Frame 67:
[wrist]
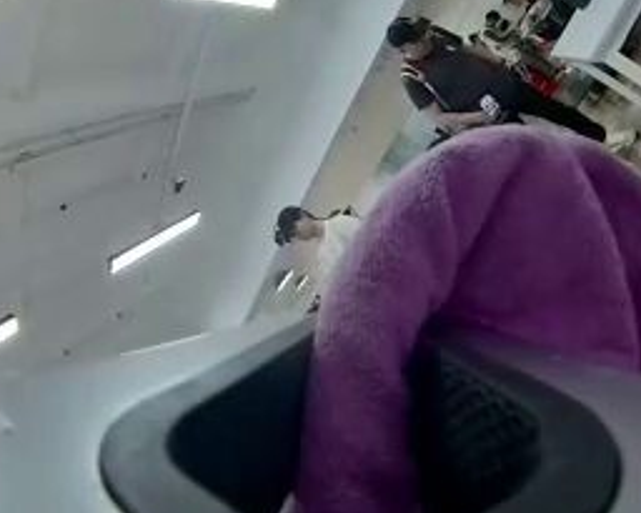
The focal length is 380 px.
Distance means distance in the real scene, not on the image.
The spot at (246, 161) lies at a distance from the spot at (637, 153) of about 4.1 m.
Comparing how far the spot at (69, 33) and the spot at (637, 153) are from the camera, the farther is the spot at (69, 33).
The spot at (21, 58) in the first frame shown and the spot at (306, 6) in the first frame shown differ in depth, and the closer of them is the spot at (21, 58) in the first frame shown.
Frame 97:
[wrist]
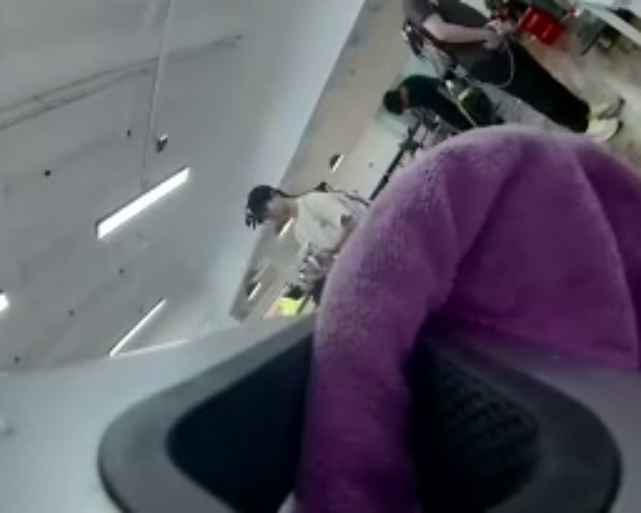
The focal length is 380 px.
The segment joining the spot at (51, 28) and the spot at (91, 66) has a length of 0.5 m.
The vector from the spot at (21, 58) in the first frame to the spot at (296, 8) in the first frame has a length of 2.7 m.
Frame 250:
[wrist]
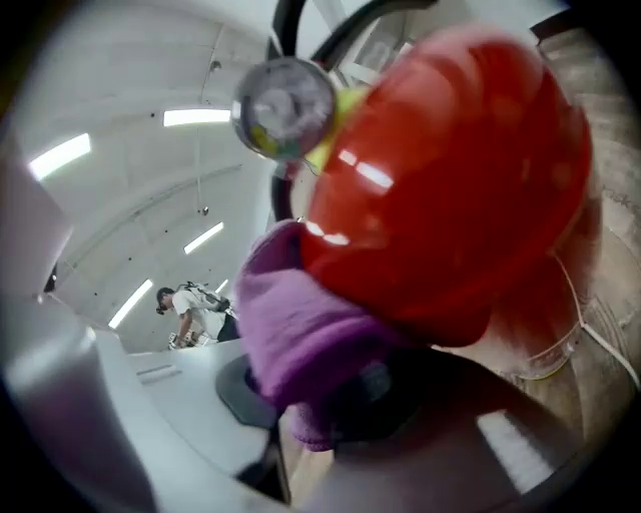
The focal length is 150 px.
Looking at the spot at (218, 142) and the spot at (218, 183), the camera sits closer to the spot at (218, 142).
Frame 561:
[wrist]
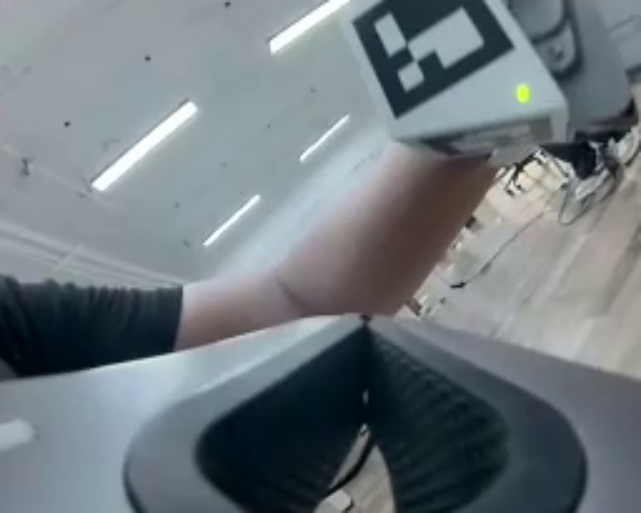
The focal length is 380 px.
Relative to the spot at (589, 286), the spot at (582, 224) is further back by 0.4 m.
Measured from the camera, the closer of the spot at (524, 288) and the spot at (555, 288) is the spot at (555, 288).
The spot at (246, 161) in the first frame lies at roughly 4.6 m from the camera.
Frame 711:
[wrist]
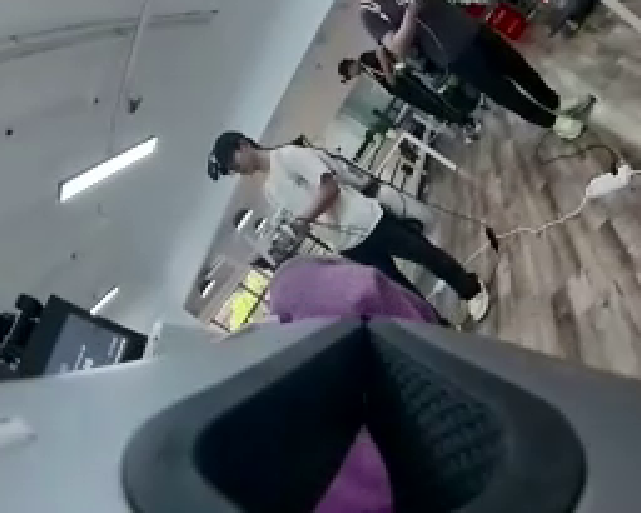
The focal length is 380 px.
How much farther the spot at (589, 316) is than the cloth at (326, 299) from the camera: 0.9 m.
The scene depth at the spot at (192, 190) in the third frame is 2.4 m.
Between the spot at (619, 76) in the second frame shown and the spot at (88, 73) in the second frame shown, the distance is 3.8 m.
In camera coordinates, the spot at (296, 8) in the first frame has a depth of 3.5 m.
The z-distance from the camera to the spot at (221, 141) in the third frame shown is 2.3 m.
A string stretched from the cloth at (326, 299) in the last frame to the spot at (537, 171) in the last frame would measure 2.3 m.
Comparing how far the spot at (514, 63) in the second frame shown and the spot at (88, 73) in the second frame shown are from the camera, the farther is the spot at (88, 73) in the second frame shown.
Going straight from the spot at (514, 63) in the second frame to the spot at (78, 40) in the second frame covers 2.9 m.
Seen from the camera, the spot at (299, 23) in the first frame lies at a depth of 3.6 m.
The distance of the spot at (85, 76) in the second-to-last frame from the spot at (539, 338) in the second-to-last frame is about 3.6 m.
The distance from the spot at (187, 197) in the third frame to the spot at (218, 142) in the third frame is 1.2 m.
